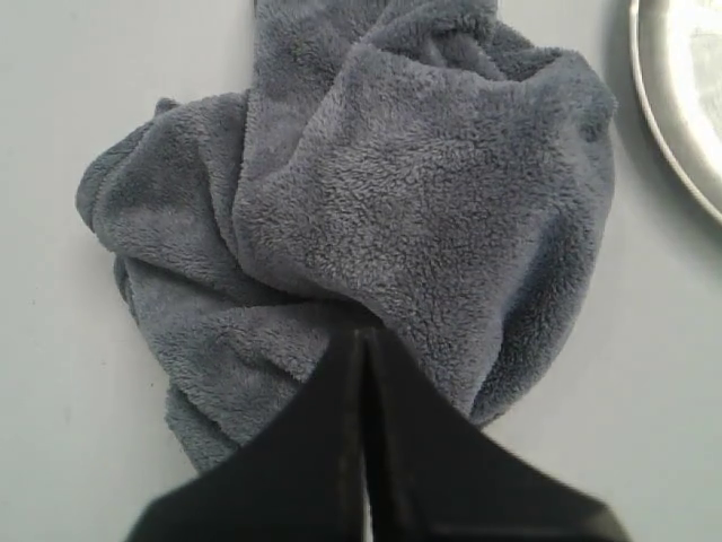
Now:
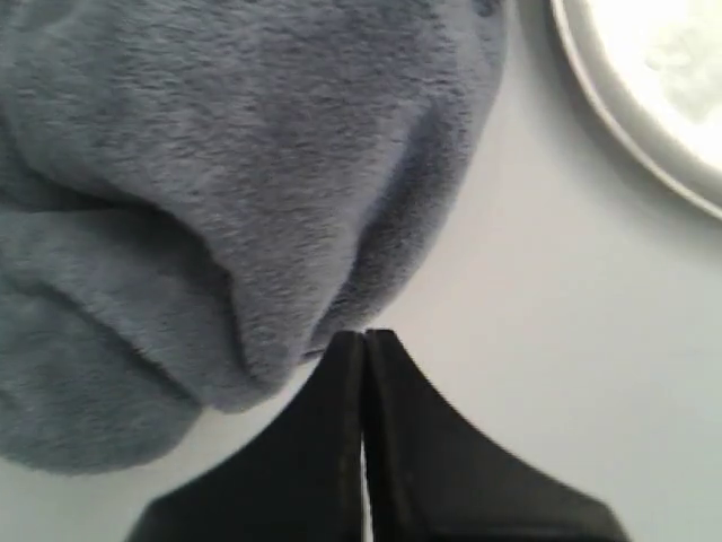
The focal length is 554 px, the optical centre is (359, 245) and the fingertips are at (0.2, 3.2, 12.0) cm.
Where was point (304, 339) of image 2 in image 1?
[468, 405]
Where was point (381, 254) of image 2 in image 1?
[525, 337]
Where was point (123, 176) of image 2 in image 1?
[324, 276]
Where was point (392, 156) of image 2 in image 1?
[528, 253]
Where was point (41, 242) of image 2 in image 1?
[261, 327]
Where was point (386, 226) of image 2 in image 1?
[527, 312]
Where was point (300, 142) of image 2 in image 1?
[458, 245]
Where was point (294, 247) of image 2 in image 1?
[458, 325]
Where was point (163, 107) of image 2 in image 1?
[354, 226]
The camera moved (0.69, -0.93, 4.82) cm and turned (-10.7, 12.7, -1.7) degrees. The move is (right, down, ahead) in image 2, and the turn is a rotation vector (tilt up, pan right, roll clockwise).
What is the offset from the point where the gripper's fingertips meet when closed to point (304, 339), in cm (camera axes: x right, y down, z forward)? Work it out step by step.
In image 1: (468, 405)
Lens distortion: small
With the camera's turn undone = (468, 405) rotated by (10.7, -12.7, 1.7) degrees = (339, 297)
Shift in y = 297 - 339 = -42 px
Pixels from centre = 297 - 245 = 52 px
Depth = (focal length × move down - pixels from centre × move ahead) / shift = (554 × (-0.93) - 52 × 4.82) / (-42) = (-515.22 - 250.64) / (-42) = -765.86 / (-42) = 18.2 cm
Right of the camera = (x - centre x) × depth / focal length = (304 - 359) × 18.2 / 554 = -1.8 cm
Down from the camera = (y - centre y) × depth / focal length = (339 - 245) × 18.2 / 554 = 3.1 cm
From the fingertips = (right, down, depth) - fingertips = (-1.8, 3.1, 18.2) - (0.2, 3.2, 12.0) = (-2.0, -0.1, 6.2) cm
Would closing now pinch that exact spot? no
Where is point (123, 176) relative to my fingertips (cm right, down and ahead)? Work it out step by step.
In image 1: (324, 276)
Lens distortion: small
With the camera's turn undone = (324, 276) rotated by (10.7, -12.7, 1.7) degrees = (196, 168)
Shift in x = 196 - 123 = 73 px
Pixels from centre = 196 - 359 = -163 px
Depth = (focal length × move right - pixels from centre × move ahead) / shift = (554 × 0.69 - (-163) × 4.82) / 73 = (382.26 - (-785.66)) / 73 = 1167.92 / 73 = 16.0 cm
Right of the camera = (x - centre x) × depth / focal length = (123 - 359) × 16.0 / 554 = -6.8 cm
Down from the camera = (y - centre y) × depth / focal length = (176 - 245) × 16.0 / 554 = -2.0 cm
From the fingertips = (right, down, depth) - fingertips = (-6.8, -2.0, 16.0) - (0.2, 3.2, 12.0) = (-7.0, -5.2, 4.0) cm
Would closing now pinch that exact spot? no
